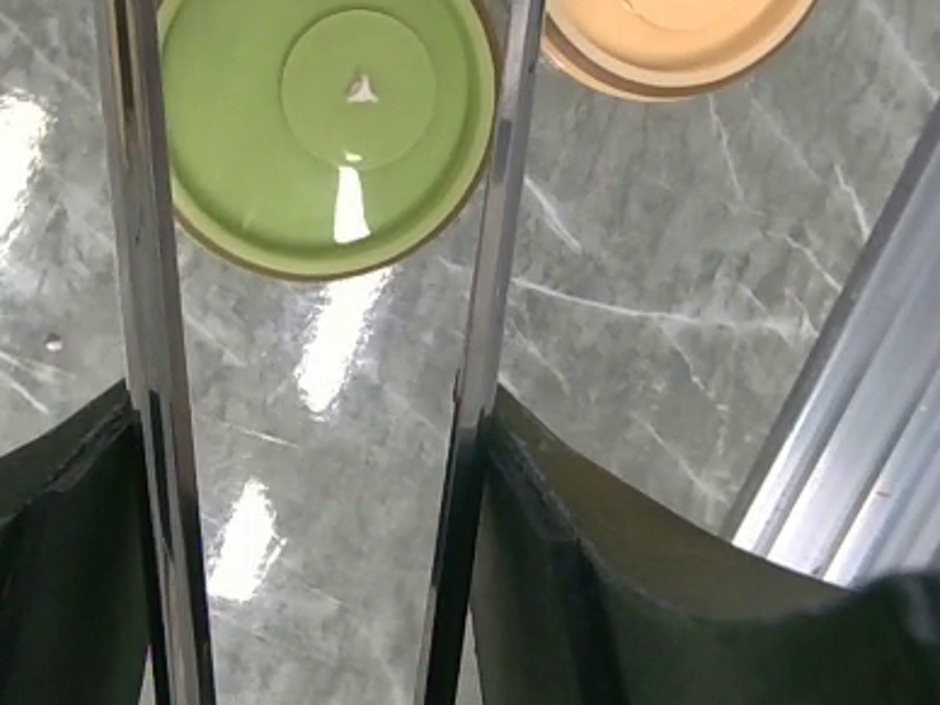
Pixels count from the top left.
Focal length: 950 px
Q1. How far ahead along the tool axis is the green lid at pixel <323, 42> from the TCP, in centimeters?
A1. Something like 14.7cm.

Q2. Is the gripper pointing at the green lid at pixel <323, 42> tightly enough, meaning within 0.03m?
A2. No.

